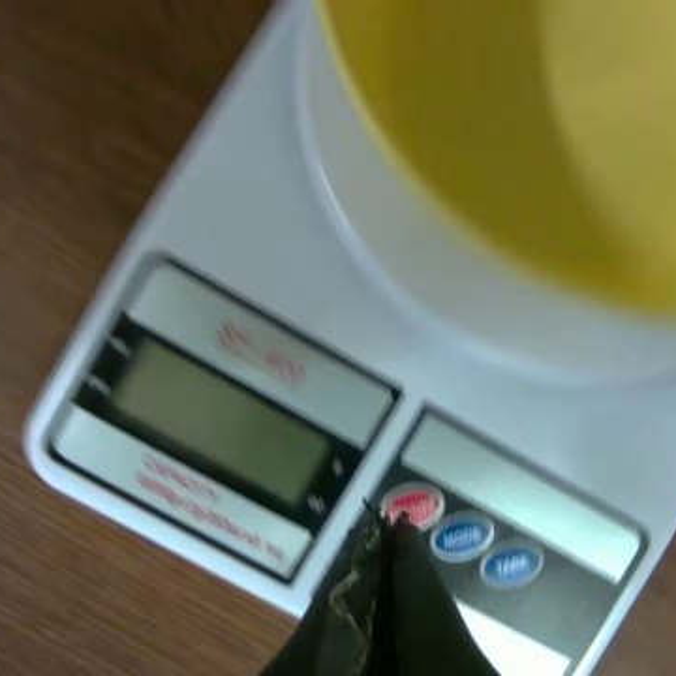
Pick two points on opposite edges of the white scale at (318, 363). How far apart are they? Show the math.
True size ~ 15.2 cm
Edges: (142, 220), (665, 545)
Size in pixels = sqrt((665 - 142)**2 + (545 - 220)**2) = 616 px
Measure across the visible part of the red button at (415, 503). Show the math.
True size ~ 1.5 cm
Edges: (383, 495), (441, 511)
Size in pixels = sqrt((441 - 383)**2 + (511 - 495)**2) = 60 px
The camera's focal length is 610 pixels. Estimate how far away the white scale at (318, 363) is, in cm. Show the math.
Distance = focal length * true size / size in pixels = 610 * 15.2 / 616 = 15.1 cm
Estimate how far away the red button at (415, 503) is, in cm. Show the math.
Distance = focal length * true size / size in pixels = 610 * 1.5 / 60 = 15.2 cm
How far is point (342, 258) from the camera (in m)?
0.145
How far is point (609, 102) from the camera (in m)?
0.138
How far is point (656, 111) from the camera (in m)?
0.138
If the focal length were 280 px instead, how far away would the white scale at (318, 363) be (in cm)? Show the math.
Distance = focal length * true size / size in pixels = 280 * 15.2 / 616 = 6.9 cm
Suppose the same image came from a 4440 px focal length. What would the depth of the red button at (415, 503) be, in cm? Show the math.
Distance = focal length * true size / size in pixels = 4440 * 1.5 / 60 = 111.0 cm
